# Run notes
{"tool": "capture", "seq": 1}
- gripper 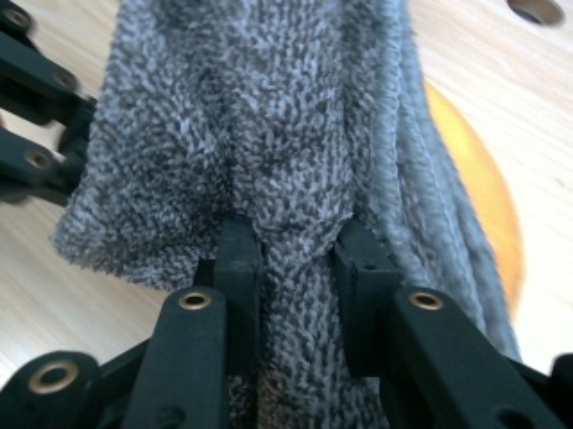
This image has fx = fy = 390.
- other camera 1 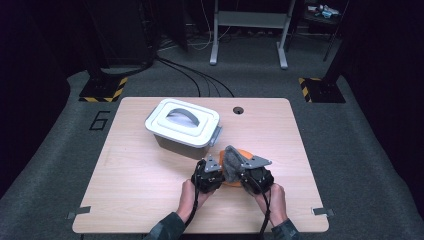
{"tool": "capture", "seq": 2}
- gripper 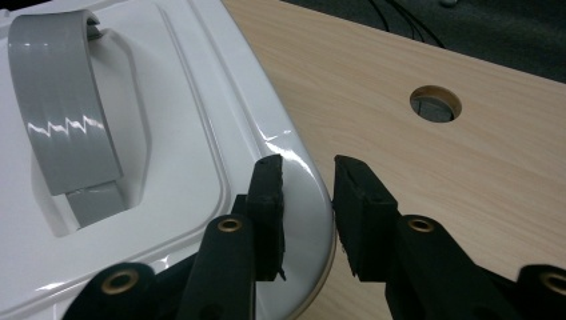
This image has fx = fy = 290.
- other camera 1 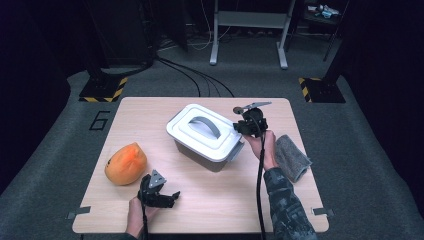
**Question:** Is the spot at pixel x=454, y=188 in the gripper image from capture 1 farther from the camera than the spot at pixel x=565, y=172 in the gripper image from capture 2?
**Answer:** No.

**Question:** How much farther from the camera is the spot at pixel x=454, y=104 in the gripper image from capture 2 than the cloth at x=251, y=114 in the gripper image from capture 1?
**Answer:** 20.9 cm.

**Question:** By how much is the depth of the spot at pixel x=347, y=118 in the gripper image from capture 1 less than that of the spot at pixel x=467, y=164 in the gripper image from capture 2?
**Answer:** 15.7 cm.

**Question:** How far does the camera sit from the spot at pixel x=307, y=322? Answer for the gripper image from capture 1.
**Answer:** Approximately 8.3 cm.

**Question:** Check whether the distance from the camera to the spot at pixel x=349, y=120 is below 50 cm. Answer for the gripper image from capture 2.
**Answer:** Yes.

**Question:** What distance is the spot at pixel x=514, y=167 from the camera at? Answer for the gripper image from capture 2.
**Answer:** Approximately 25.2 cm.

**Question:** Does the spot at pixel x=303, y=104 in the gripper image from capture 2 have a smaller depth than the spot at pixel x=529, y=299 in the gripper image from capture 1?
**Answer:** No.

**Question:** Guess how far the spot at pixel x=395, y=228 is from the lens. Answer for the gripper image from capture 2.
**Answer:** Approximately 7.1 cm.

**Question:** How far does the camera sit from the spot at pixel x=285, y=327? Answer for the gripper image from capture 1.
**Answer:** Approximately 8.3 cm.

